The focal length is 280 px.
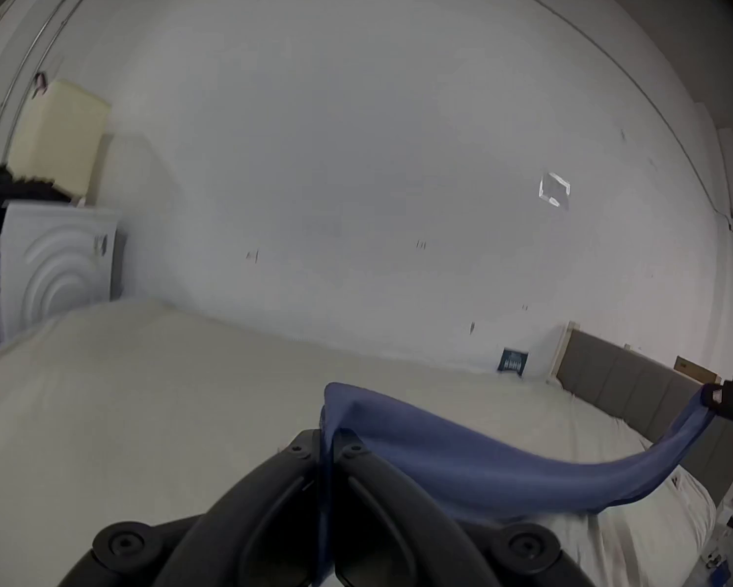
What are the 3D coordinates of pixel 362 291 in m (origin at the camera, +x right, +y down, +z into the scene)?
(-0.017, -0.010, 1.115)

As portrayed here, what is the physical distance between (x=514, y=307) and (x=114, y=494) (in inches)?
58.16

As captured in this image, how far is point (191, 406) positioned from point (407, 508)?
0.50 meters

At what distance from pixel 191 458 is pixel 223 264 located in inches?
34.45

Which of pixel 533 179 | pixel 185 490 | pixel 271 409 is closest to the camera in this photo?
pixel 185 490

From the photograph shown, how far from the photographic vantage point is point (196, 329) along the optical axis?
746mm

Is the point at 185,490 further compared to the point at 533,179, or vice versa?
the point at 533,179

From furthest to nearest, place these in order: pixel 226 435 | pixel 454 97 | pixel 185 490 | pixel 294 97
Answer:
pixel 454 97, pixel 294 97, pixel 226 435, pixel 185 490

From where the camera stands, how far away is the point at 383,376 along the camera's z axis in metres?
0.84

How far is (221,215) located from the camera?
3.255 ft

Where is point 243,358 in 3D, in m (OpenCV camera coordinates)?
(-0.324, 0.172, 0.673)

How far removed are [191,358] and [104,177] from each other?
1.15m

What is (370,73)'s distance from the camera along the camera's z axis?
99.4 cm

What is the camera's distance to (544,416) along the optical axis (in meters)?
0.78

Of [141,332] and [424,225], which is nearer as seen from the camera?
[141,332]

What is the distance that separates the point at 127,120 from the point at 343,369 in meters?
1.53

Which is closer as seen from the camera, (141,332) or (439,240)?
(141,332)

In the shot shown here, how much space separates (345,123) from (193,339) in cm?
98.8

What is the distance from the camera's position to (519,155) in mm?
1144

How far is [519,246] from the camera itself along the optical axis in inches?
47.25

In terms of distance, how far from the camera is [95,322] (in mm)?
522

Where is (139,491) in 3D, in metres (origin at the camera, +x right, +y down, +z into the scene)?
(-0.267, 0.240, 0.198)

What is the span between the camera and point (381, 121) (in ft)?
3.39
